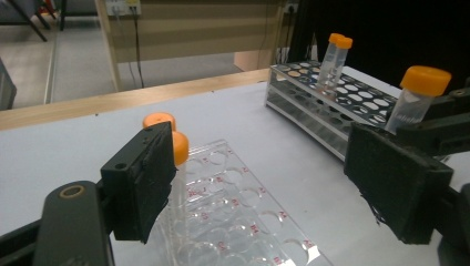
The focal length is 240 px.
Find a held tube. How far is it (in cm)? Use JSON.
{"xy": [416, 94], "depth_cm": 13.9}
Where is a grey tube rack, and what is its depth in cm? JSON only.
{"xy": [333, 104], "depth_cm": 30.3}
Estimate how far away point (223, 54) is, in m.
2.647
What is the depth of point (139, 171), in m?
0.069
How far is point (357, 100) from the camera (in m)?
0.309
